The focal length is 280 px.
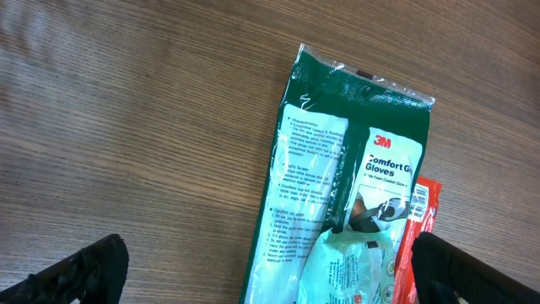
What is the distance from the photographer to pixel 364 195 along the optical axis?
0.219m

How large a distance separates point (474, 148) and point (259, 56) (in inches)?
8.87

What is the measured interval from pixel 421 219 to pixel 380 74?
0.432 ft

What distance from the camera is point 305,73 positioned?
207 mm

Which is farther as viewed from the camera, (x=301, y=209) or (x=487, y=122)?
(x=487, y=122)

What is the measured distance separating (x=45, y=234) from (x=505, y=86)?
16.11 inches

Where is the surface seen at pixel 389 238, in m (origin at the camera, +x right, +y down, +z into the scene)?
(0.093, 0.068, 0.216)

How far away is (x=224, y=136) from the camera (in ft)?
0.659

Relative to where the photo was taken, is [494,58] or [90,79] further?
[494,58]

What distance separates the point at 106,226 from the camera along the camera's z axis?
0.596ft

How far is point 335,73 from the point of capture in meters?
0.214

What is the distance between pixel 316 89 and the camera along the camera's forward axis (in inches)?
8.20

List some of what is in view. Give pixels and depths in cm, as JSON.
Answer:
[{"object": "glove packet", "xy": [337, 170], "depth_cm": 21.0}]

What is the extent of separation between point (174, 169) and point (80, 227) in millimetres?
70

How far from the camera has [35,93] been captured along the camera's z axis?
169 mm

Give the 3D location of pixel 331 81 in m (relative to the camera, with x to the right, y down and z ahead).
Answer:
(0.046, -0.055, 0.212)

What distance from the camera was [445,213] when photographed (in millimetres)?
258

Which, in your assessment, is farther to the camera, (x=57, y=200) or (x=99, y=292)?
(x=57, y=200)
